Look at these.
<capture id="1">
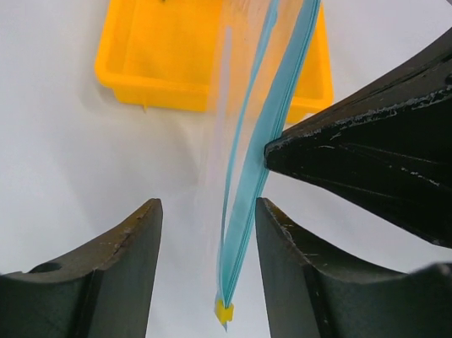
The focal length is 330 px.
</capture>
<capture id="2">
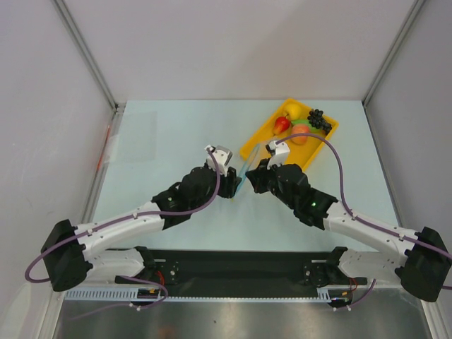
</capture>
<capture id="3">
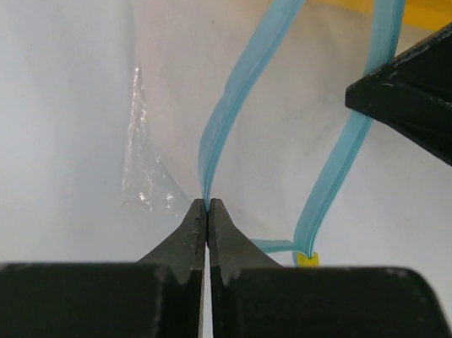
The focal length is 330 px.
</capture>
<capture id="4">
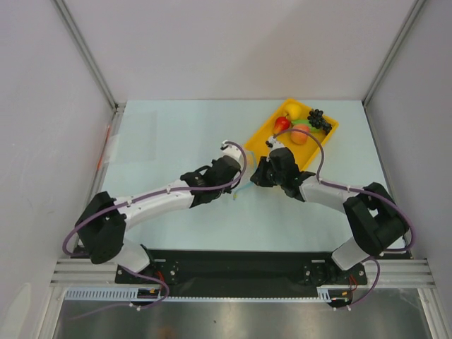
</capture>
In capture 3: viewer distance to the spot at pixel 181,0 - 10 inches
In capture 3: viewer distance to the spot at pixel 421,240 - 10 inches
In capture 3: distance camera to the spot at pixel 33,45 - 10 inches
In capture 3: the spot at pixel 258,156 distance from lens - 10 inches
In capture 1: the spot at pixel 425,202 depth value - 5 inches
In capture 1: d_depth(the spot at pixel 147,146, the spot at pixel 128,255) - 11 inches
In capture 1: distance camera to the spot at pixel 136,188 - 13 inches
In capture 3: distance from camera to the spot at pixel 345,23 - 10 inches
